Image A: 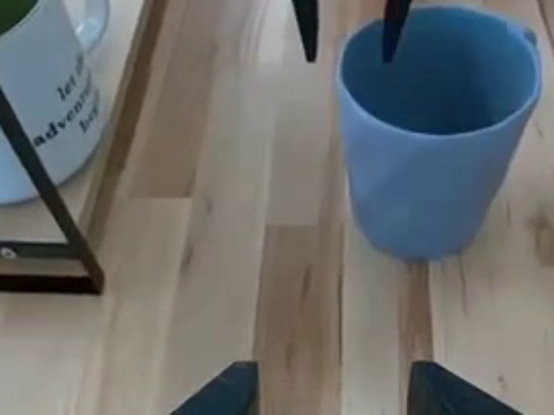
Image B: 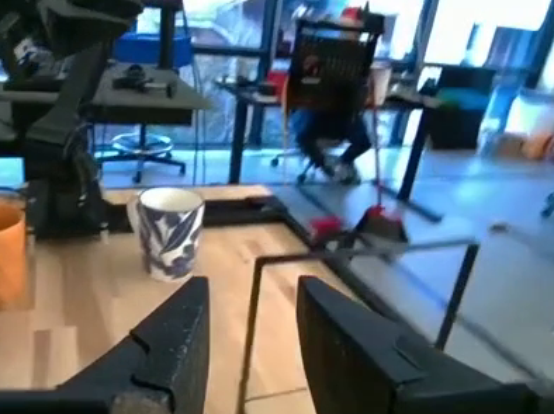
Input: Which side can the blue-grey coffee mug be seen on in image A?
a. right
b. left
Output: a. right
